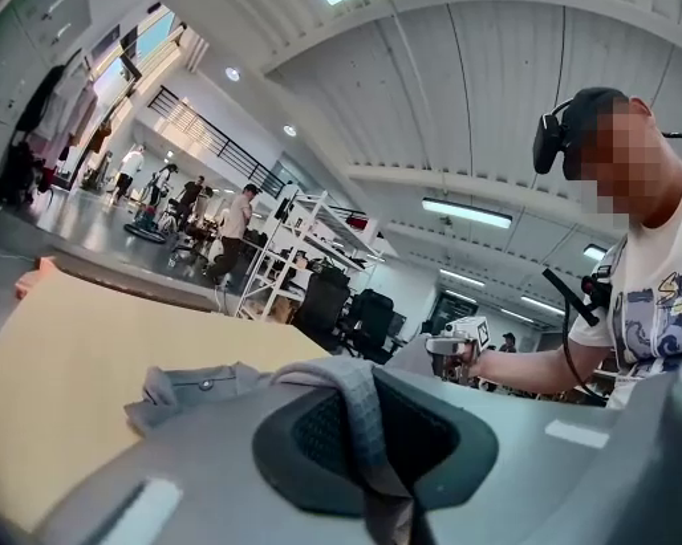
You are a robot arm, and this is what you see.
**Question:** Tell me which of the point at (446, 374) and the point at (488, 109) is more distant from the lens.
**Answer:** point at (488, 109)

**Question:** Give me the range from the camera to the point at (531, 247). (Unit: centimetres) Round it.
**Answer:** 248

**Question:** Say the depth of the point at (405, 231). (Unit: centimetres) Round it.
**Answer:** 433

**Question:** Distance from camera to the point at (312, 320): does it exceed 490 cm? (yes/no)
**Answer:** No.

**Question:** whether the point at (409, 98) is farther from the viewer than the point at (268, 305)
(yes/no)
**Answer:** No.

